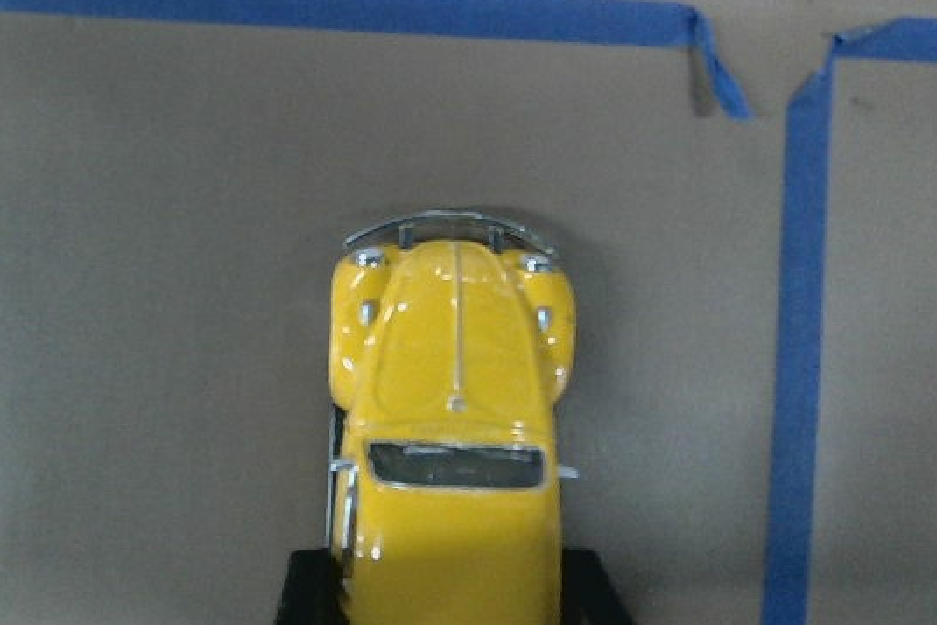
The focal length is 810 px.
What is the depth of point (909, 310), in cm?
18.3
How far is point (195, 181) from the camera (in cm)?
17.9
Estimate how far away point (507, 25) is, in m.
0.18
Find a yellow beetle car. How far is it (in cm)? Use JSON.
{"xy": [450, 333], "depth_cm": 14.8}
